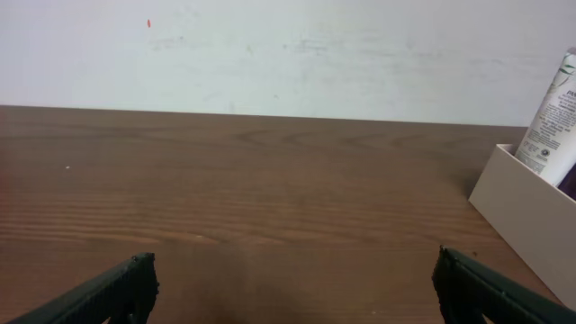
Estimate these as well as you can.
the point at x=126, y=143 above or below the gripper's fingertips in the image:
above
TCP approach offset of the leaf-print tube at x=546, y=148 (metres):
0.216
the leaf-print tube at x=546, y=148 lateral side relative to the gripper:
right
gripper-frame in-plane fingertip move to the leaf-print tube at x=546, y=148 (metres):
right by 0.276 and down by 0.052
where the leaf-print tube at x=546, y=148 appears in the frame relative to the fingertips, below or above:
above
